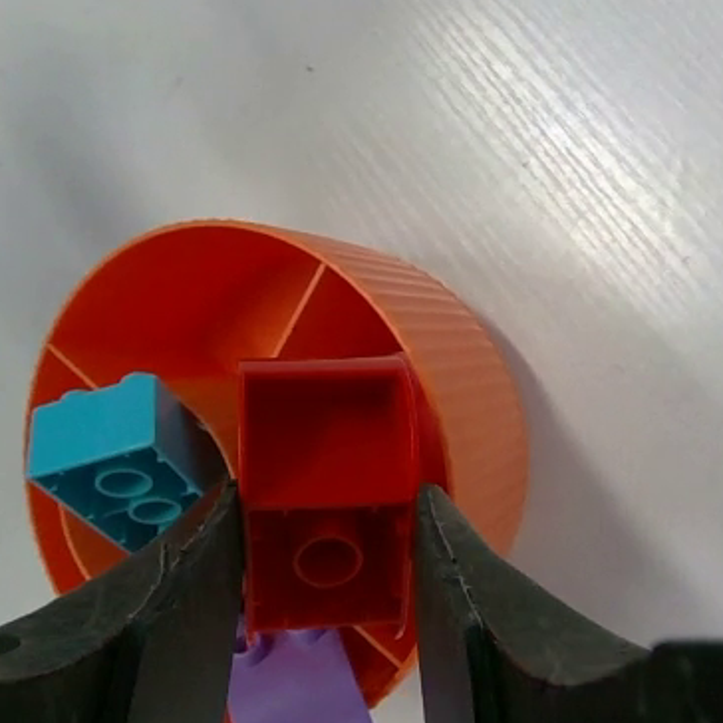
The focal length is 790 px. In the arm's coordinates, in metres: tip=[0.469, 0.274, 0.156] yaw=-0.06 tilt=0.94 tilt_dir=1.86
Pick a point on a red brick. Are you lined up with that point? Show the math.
Red brick: at (326, 497)
Where the gripper would land if it went straight down: (327, 500)
Gap right in the image ≈ 0.003 m
Gap up in the image ≈ 0.001 m
Image right, in the arm's axes = (cos(yaw), sin(yaw)) = (cos(-0.06), sin(-0.06)) = (0.998, -0.060)
Image up, in the arm's axes = (-sin(yaw), cos(yaw)) = (0.060, 0.998)
Move = gap right × image right + gap up × image up = 0.003 × (0.998, -0.060) + 0.001 × (0.060, 0.998) = (0.003, 0.001) m
Goal = tip + move = (0.469, 0.274) + (0.003, 0.001) = (0.472, 0.275) m
Length of the move = √(0.003² + 0.001²) = 0.003 m
Lined up (within 0.02 m)? 0.003 < 0.02, so yes
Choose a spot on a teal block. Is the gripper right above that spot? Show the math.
Teal block: at (118, 463)
Where the gripper would land if it went straight down: (327, 500)
Gap right in the image ≈ -0.051 m
Gap up in the image ≈ 0.004 m
Image right, in the arm's axes = (cos(yaw), sin(yaw)) = (cos(-0.06), sin(-0.06)) = (0.998, -0.060)
Image up, in the arm's axes = (-sin(yaw), cos(yaw)) = (0.060, 0.998)
Move = gap right × image right + gap up × image up = -0.051 × (0.998, -0.060) + 0.004 × (0.060, 0.998) = (-0.051, 0.007) m
Goal = tip + move = (0.469, 0.274) + (-0.051, 0.007) = (0.418, 0.281) m
Length of the move = √((-0.051)² + 0.007²) = 0.051 m
Lined up (within 0.02 m)? 0.051 ≥ 0.02, so no
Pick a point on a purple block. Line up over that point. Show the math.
Purple block: at (296, 706)
Where the gripper would land if it went straight down: (327, 500)
Gap right in the image ≈ -0.023 m
Gap up in the image ≈ -0.055 m
Image right, in the arm's axes = (cos(yaw), sin(yaw)) = (cos(-0.06), sin(-0.06)) = (0.998, -0.060)
Image up, in the arm's axes = (-sin(yaw), cos(yaw)) = (0.060, 0.998)
Move = gap right × image right + gap up × image up = -0.023 × (0.998, -0.060) + (-0.055) × (0.060, 0.998) = (-0.026, -0.054) m
Goal = tip + move = (0.469, 0.274) + (-0.026, -0.054) = (0.443, 0.220) m
Length of the move = √((-0.026)² + (-0.054)²) = 0.060 m
Lined up to begin with (within 0.02 m)? 0.060 ≥ 0.02, so no
